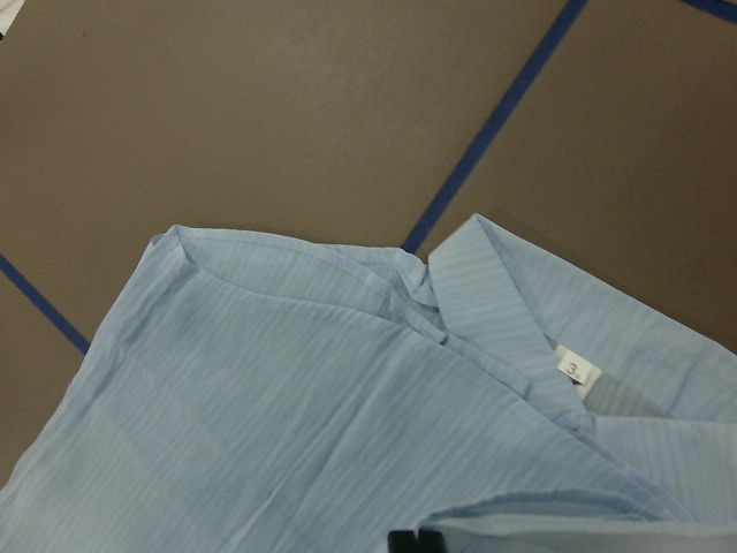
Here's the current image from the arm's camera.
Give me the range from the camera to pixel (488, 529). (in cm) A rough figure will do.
20 cm
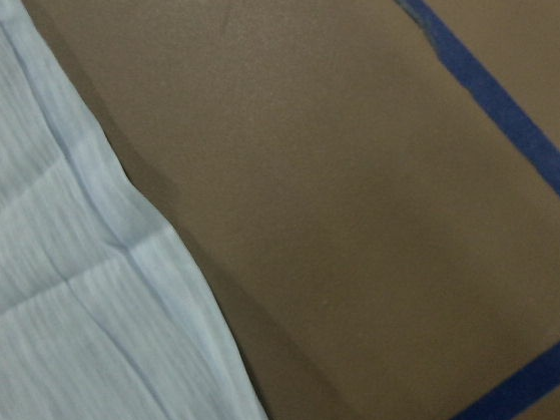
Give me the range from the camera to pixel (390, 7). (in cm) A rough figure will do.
17 cm
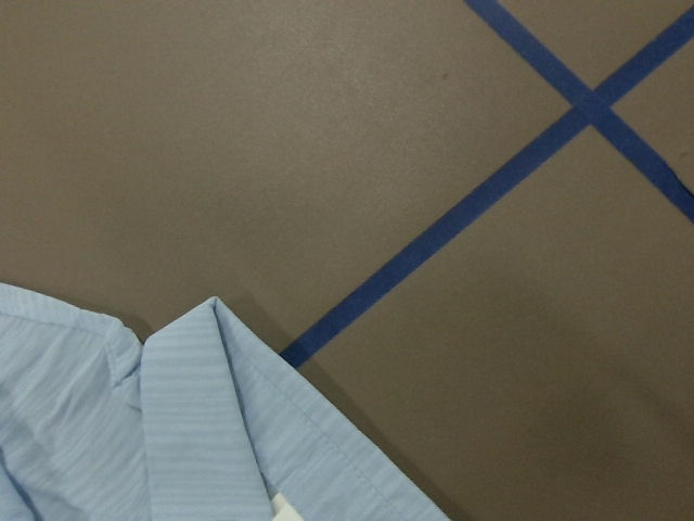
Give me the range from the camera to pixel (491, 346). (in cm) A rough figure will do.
20 cm
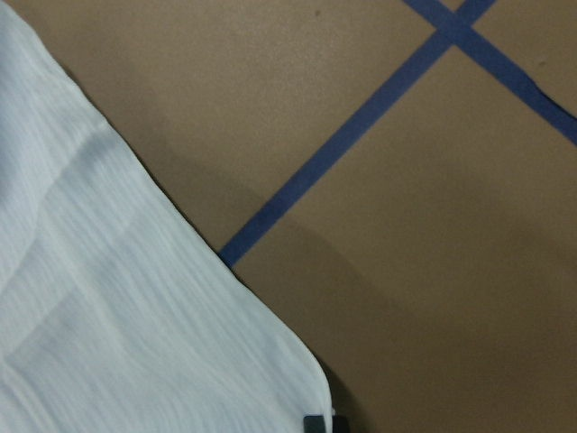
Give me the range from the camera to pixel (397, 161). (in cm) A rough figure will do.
19 cm
